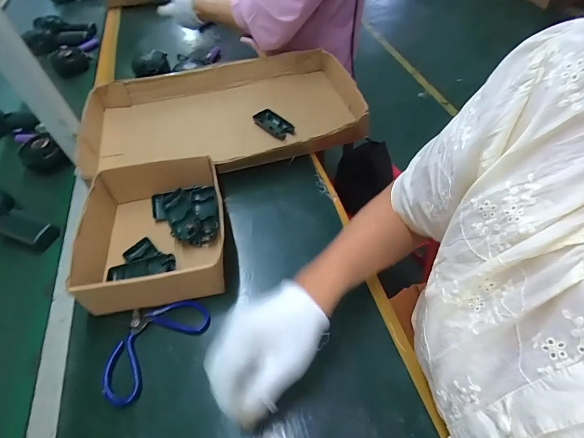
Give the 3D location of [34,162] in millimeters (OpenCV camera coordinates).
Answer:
(-471, -104, 608)

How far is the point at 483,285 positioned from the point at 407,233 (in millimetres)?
165

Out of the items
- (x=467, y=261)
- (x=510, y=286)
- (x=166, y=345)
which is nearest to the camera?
(x=510, y=286)

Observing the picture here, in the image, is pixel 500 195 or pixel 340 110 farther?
pixel 340 110

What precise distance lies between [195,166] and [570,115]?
0.46 m

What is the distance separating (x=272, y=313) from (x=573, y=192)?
0.24 meters

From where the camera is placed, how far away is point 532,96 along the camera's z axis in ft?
0.71

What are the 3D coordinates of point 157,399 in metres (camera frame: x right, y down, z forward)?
(-0.151, 0.204, 0.375)

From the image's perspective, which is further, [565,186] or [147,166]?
[147,166]

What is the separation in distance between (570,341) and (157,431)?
381 millimetres

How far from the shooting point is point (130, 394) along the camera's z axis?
1.224 ft

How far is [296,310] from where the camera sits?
0.31 meters

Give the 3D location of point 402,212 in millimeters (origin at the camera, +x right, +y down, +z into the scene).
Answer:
(135, -7, 406)

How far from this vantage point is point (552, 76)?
205 mm

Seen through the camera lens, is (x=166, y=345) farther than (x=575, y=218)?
Yes

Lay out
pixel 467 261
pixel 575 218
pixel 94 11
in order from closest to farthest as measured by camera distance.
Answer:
pixel 575 218
pixel 467 261
pixel 94 11

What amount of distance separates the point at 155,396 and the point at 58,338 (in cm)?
15.9

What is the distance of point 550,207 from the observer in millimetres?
209

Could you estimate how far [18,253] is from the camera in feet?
1.71

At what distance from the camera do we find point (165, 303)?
43.4 centimetres

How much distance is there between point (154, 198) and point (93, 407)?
0.946ft

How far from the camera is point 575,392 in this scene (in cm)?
19.1

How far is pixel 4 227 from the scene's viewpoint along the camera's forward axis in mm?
521
